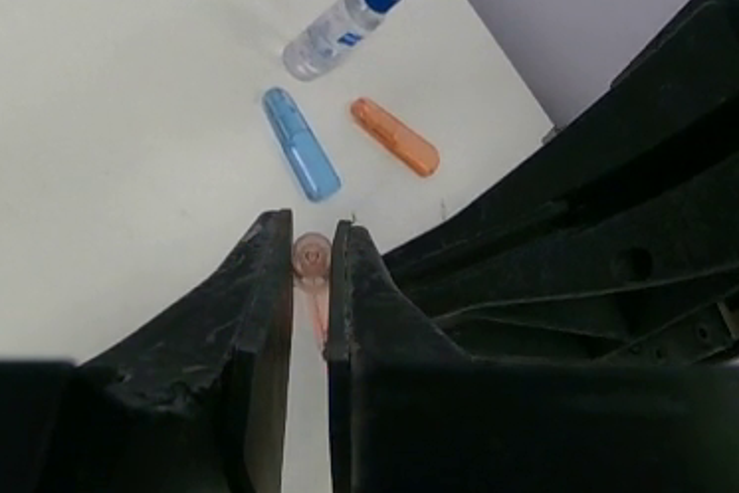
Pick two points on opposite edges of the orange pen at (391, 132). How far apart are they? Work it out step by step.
True size ≈ 8.6 cm
Edges: (353, 102), (436, 168)
Size in pixels = √((436 − 353)² + (168 − 102)²) = 106 px
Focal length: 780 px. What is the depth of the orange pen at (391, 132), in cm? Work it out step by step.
Depth = focal length × true size / size in pixels = 780 × 8.6 / 106 = 63.3 cm
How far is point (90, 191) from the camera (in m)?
0.437
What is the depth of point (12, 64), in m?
0.438
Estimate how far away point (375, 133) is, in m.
0.602
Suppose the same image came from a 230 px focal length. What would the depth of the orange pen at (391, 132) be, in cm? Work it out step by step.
Depth = focal length × true size / size in pixels = 230 × 8.6 / 106 = 18.7 cm
